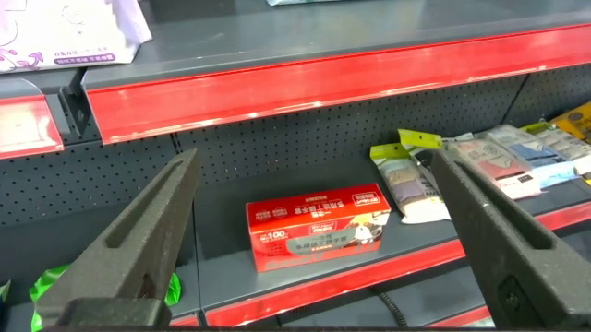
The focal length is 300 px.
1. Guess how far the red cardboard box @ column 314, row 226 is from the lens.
0.491 meters
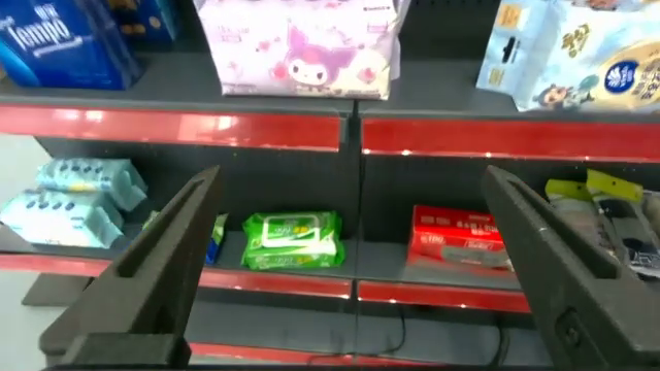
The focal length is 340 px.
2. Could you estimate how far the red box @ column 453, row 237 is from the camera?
0.610 meters
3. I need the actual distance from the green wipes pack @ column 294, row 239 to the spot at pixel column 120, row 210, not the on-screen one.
0.469 meters
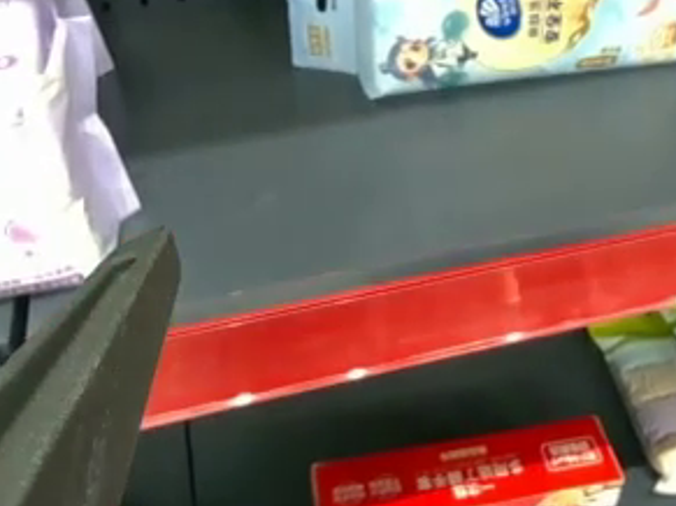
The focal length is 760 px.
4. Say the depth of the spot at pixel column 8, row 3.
0.315 meters
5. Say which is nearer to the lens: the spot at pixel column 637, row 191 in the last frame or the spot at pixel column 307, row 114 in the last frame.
The spot at pixel column 637, row 191 in the last frame
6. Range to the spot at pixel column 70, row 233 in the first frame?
0.643 meters
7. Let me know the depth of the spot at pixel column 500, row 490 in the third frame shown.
0.565 meters
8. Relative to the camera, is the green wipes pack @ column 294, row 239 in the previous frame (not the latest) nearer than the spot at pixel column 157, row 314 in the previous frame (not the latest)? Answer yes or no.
No
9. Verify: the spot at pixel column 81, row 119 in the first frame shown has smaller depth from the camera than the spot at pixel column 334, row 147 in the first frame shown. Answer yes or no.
Yes
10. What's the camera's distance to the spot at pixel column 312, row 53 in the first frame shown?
0.246 meters
